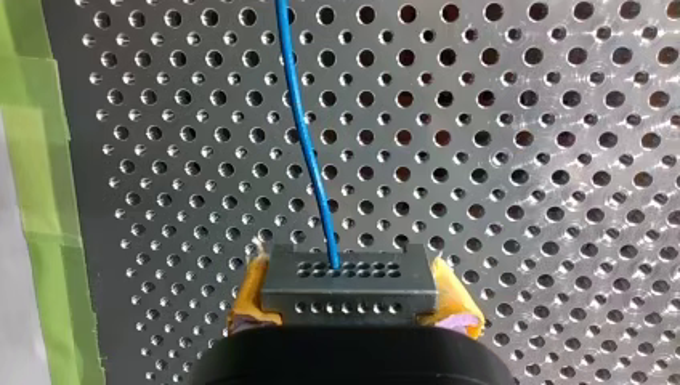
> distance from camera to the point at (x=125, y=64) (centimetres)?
26.2 cm.
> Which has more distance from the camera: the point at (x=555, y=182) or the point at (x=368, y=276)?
The point at (x=555, y=182).
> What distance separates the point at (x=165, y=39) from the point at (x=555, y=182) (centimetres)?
21.8 cm.
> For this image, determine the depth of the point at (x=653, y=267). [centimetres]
26.1 cm.
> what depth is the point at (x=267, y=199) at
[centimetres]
28.3 cm.
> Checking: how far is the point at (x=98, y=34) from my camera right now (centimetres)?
25.9 cm.
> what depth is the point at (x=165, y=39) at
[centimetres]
25.4 cm.
